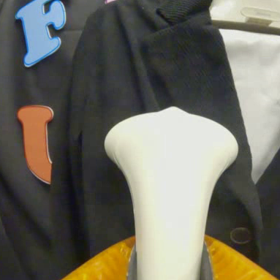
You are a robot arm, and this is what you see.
In camera coordinates, the spot at pixel <41, 49> has a depth of 69.2 cm.
The spot at pixel <170, 68> lies at roughly 20.7 cm from the camera.
The distance between the camera and the white inner panel @ <264, 89> comes out to 19.4 cm.
Of the pair the spot at pixel <92, 150> and the spot at pixel <38, 144>, the one farther out is the spot at pixel <38, 144>.
Of the spot at pixel <114, 20> and the spot at pixel <261, 250>, the shallower in depth is the spot at pixel <261, 250>.
